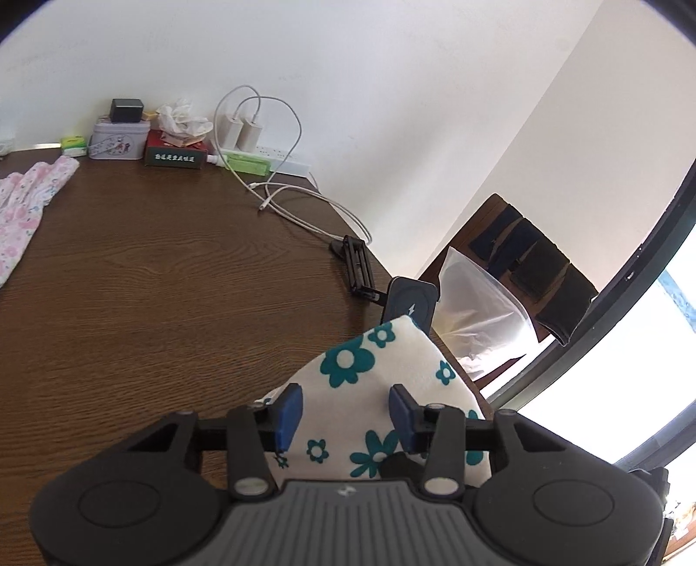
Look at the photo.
the depth at pixel (182, 122)? Answer in centimetres. Answer: Around 42 cm.
how far away is pixel (465, 128) from the camera in this shot
Answer in centimetres. Answer: Around 83 cm.
If you measured straight from pixel (220, 366) to pixel (549, 409) with a ruler, what would you get? Answer in centimetres. Answer: Around 125 cm.
Could you estimate how far pixel (220, 366) is from the camera? Answer in centimetres. Answer: Around 26 cm.
Depth-wise, how much farther is pixel (312, 331) than pixel (389, 373)? Answer in centimetres. Answer: Around 19 cm.
